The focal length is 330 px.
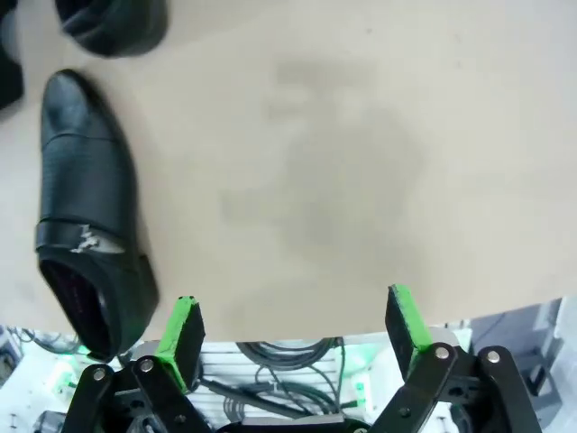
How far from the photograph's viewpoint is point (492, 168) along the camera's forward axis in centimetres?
25.3

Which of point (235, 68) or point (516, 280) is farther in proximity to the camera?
point (516, 280)

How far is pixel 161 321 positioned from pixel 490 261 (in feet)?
1.20

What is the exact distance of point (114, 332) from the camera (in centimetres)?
25.4

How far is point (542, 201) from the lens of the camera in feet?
0.85

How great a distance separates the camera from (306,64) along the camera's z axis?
9.35 inches

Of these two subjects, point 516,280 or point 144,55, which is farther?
point 516,280

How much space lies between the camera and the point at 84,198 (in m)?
0.24

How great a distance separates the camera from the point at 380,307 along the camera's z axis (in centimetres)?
31.6

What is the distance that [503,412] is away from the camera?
0.06 m

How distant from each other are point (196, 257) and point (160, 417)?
0.809 ft

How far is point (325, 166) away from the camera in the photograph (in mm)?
268

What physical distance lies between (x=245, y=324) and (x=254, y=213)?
12.6 cm

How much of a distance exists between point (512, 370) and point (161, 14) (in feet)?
1.02

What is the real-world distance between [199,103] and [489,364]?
265mm

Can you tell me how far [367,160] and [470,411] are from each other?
214 mm

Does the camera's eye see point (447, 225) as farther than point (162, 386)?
Yes

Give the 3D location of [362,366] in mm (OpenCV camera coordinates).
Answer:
(129, 243, 518)

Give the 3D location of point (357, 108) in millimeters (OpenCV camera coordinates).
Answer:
(56, -94, 248)

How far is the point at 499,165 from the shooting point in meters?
0.25

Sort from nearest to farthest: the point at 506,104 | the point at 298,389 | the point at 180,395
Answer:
the point at 180,395 → the point at 506,104 → the point at 298,389

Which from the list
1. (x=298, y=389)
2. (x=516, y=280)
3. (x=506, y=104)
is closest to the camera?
(x=506, y=104)

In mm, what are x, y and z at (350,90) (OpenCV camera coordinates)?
(50, -108, 243)
